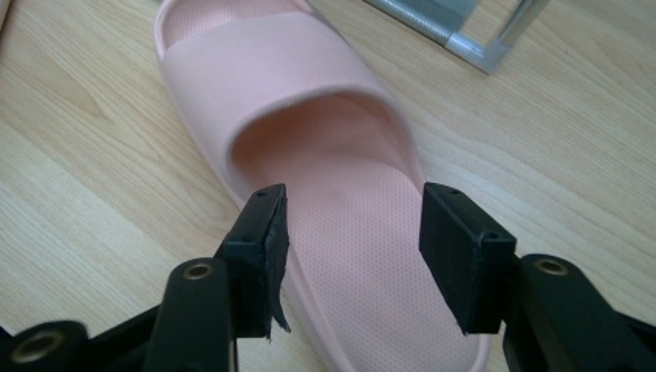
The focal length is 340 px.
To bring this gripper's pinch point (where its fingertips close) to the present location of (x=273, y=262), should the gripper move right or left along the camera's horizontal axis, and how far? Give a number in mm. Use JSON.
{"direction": "left", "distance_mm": 22}

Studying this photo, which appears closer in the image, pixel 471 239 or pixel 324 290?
pixel 471 239

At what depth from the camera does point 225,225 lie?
0.640 feet

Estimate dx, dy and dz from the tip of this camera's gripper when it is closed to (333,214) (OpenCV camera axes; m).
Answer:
(-0.006, 0.008, 0.056)

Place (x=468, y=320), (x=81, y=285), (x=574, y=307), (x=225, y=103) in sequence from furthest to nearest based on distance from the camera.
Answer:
(x=81, y=285)
(x=225, y=103)
(x=468, y=320)
(x=574, y=307)

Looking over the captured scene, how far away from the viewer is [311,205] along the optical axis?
17.1 centimetres

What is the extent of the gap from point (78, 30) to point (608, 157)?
0.355 m

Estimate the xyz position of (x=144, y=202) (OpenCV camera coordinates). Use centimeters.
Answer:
(-10.8, 1.0, 19.8)

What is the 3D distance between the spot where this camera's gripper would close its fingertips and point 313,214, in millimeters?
59

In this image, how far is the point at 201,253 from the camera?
0.191 meters

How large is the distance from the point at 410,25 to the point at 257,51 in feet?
0.425

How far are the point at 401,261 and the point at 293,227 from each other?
0.054 metres

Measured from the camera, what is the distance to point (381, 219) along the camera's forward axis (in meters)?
0.166

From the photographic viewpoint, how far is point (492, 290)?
0.073 meters

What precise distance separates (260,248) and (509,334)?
5.6 cm

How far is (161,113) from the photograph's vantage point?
212 mm

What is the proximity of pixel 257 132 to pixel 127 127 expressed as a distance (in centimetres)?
8.7

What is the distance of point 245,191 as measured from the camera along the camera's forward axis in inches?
5.42

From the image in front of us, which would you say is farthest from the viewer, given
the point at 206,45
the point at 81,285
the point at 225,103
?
the point at 81,285

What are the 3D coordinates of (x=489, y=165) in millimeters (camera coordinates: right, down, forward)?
(99, -13, 205)

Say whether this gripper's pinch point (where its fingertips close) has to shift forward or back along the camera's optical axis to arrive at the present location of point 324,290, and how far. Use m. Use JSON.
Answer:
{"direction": "forward", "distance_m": 0.045}

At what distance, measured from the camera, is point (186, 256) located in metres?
0.191

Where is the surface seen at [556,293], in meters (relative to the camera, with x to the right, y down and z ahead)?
(0.041, 0.019, 0.060)

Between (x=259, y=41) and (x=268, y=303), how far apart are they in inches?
4.70

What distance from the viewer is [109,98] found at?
21.4 cm

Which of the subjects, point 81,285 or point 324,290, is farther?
point 81,285

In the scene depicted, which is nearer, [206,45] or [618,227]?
[206,45]
